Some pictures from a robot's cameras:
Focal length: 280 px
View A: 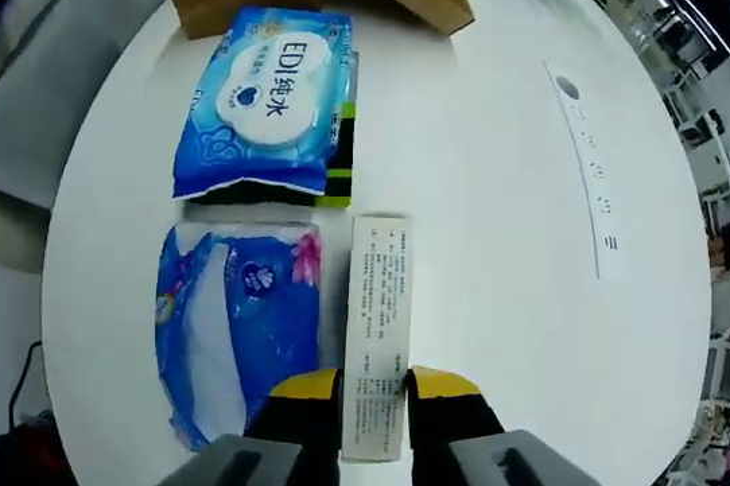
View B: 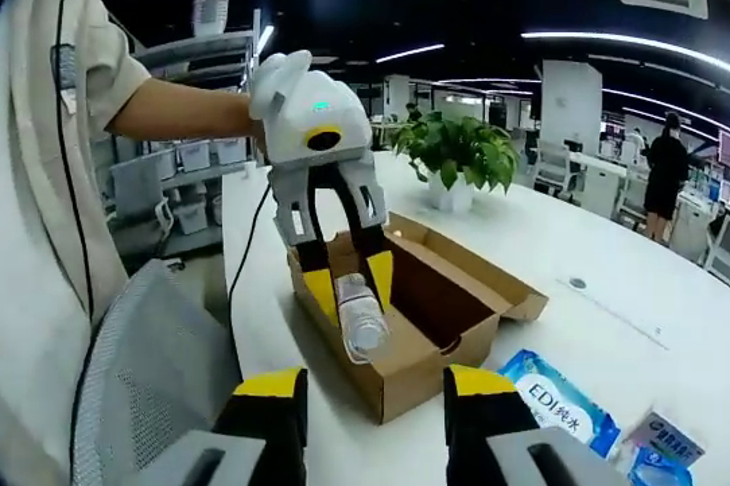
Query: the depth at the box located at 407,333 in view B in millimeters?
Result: about 384 mm
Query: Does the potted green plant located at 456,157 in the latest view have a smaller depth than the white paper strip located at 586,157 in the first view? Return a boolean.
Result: false
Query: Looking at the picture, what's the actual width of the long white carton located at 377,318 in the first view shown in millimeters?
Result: about 26 mm
